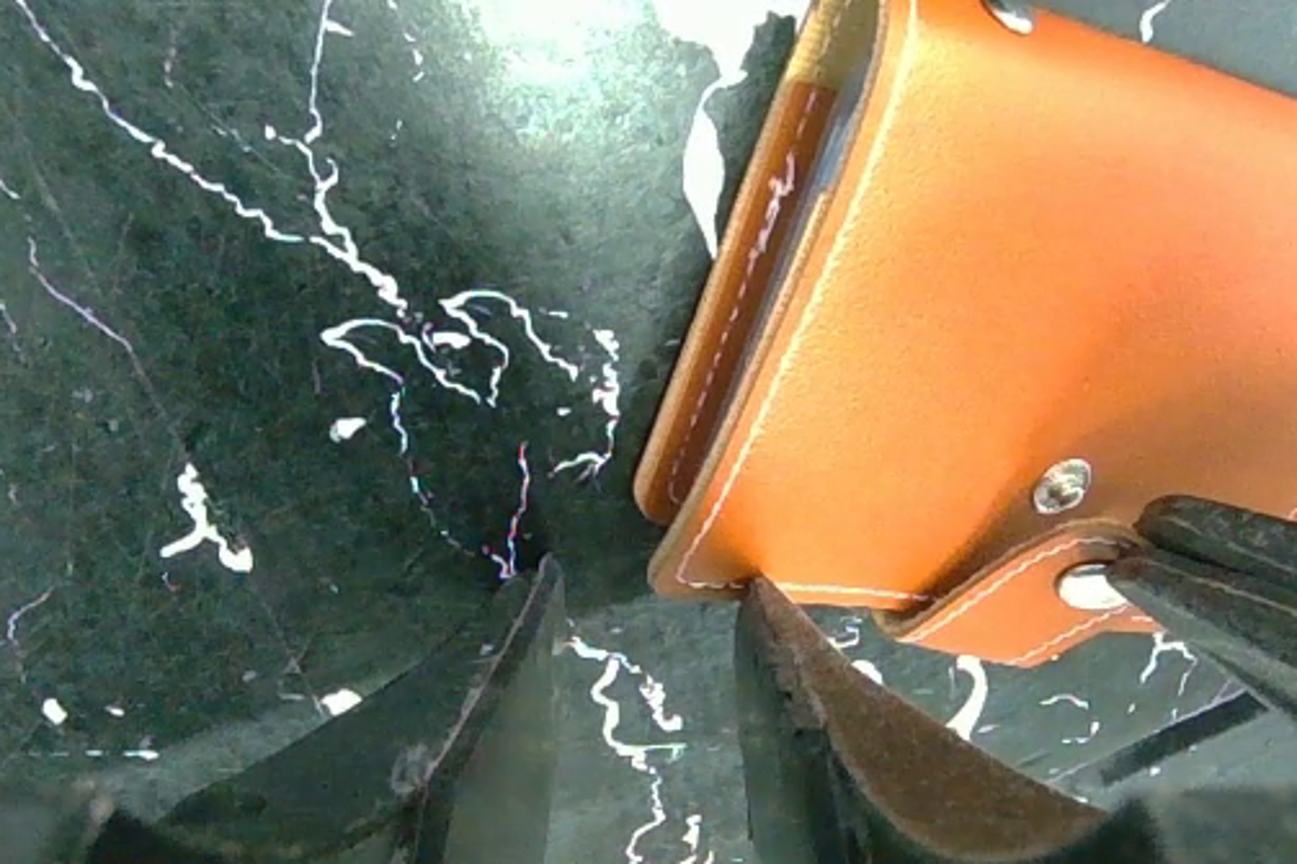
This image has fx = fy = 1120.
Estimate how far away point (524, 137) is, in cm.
11.4
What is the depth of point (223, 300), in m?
0.113
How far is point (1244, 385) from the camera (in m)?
0.147
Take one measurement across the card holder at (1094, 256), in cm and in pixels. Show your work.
True span ≈ 8.1 cm
Edges: (949, 650), (1167, 54)
Apparent span = √((1167 − 949)² + (650 − 54)²) = 635 px
